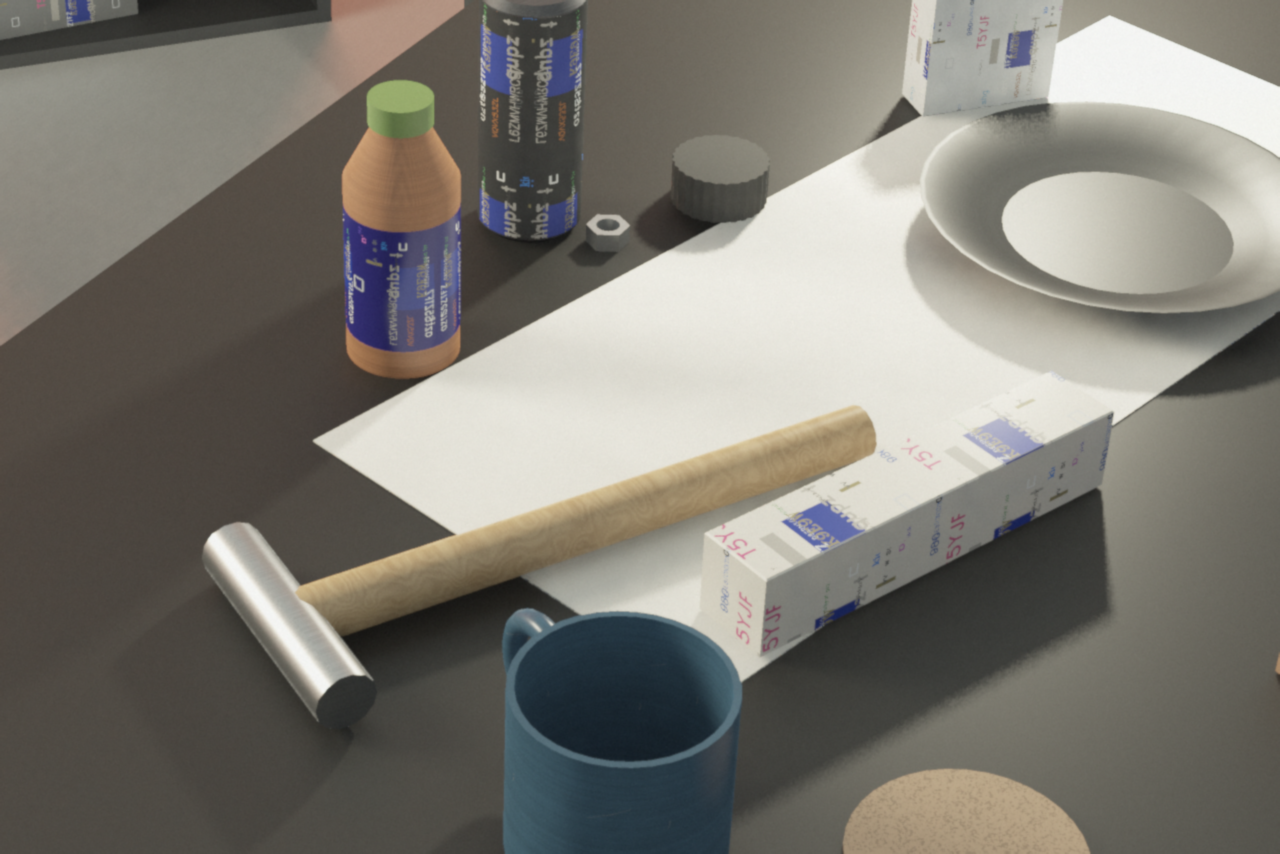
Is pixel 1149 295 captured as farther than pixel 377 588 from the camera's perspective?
Yes

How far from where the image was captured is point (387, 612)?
112.1cm

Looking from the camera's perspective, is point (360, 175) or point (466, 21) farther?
point (466, 21)

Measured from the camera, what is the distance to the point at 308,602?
110.5 centimetres

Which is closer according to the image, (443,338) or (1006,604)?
(1006,604)

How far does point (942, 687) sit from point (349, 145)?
50.8 centimetres

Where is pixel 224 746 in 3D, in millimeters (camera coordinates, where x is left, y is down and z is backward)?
(164, 126, -1070)

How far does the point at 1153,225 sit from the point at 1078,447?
0.248 m

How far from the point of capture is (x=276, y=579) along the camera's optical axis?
1.113 metres

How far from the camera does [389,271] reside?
49.02 inches

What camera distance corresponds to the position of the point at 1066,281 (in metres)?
1.363

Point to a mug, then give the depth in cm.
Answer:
(621, 715), 105.4 cm

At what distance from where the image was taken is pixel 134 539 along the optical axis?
117.4cm

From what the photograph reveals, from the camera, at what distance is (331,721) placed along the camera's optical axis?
1075 millimetres

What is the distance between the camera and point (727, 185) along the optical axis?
1.391 m

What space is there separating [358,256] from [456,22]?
36.1 cm

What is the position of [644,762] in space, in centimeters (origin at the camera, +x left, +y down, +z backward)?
(-0.2, 11.8, -95.9)

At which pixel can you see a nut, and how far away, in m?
[607, 233], 1.373 m

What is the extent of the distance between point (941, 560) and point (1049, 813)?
0.515 ft
